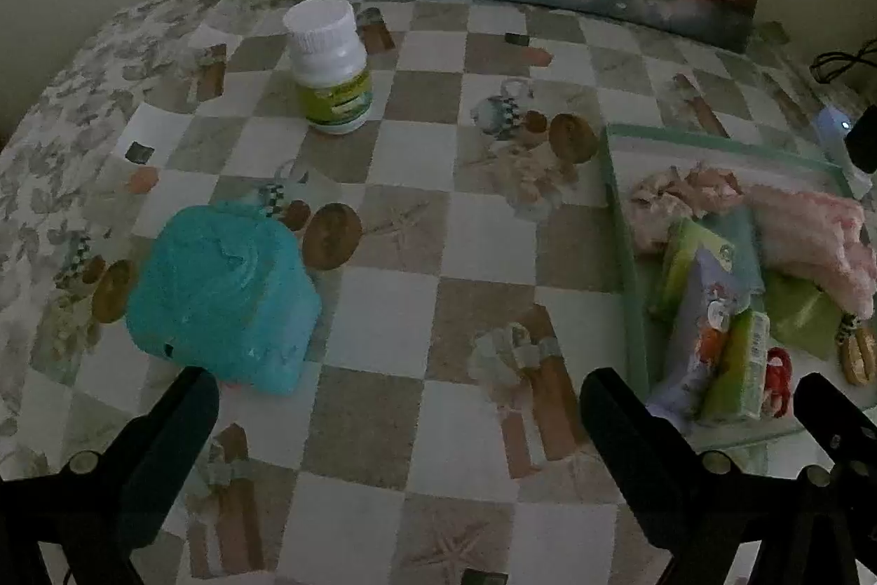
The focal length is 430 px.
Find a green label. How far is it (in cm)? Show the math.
Position in the image: (341, 103)
Endpoints: (301, 107), (371, 93)
Size in pixels = sqrt((371 - 301)^2 + (107 - 93)^2) = 71 px
True size: about 5.4 cm
Depth = focal length * true size / size in pixels = 430 * 5.4 / 71 = 32.7 cm
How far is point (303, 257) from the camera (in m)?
0.29
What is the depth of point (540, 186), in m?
0.30
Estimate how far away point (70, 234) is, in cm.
31.9
